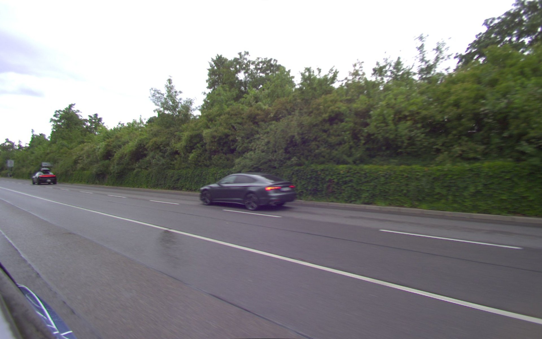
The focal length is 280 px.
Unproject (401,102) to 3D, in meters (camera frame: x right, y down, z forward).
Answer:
(5.46, -2.58, 11.45)

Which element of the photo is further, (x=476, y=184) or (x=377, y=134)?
(x=377, y=134)

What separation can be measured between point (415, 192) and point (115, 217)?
34.2 feet

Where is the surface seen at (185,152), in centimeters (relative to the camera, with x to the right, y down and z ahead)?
(-584, -115, 2034)

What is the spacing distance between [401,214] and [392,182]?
4.84 feet

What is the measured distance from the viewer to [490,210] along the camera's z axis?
8.36 metres

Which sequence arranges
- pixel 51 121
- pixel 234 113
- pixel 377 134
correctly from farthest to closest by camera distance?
pixel 51 121 → pixel 234 113 → pixel 377 134

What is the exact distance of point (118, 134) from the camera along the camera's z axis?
36.3m

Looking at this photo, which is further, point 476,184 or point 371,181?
point 371,181

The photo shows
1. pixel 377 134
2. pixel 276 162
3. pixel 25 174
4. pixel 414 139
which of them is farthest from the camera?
pixel 25 174

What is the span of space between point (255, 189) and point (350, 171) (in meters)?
4.12

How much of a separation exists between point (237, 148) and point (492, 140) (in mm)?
11954

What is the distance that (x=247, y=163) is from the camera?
15786 mm

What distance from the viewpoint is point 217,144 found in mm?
18314

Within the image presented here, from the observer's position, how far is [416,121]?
11654mm

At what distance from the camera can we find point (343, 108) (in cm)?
1270

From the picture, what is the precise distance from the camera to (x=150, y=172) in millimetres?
23463

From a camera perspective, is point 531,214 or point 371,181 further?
point 371,181

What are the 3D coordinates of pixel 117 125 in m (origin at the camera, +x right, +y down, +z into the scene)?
(-20.94, -5.83, 39.44)

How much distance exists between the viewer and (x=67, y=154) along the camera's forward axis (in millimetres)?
44688

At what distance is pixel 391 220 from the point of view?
27.3 ft

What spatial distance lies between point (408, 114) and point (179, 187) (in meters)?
14.9

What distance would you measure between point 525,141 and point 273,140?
31.2ft
